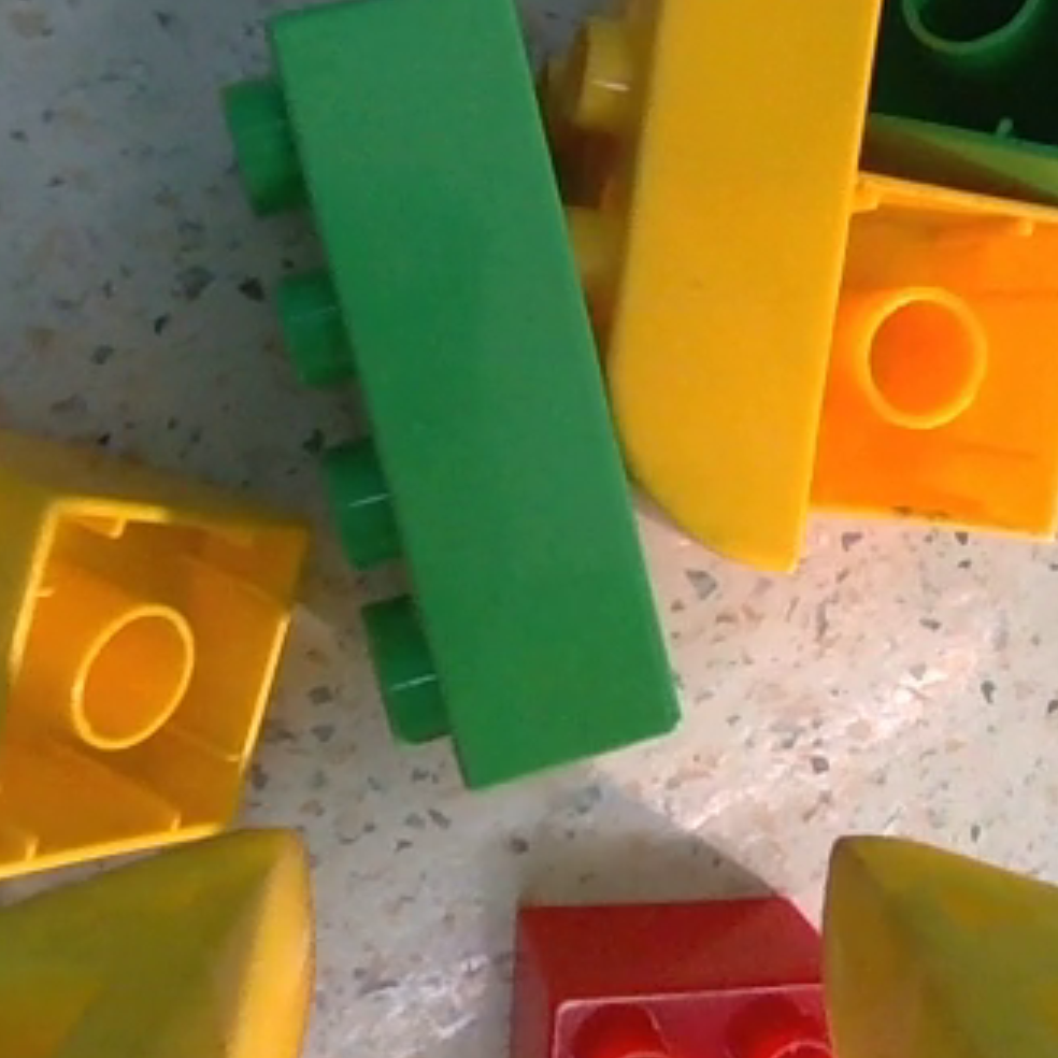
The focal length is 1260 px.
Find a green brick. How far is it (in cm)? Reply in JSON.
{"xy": [395, 120], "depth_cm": 9.6}
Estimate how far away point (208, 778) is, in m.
0.12
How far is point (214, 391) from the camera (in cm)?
12.6
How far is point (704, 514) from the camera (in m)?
0.10
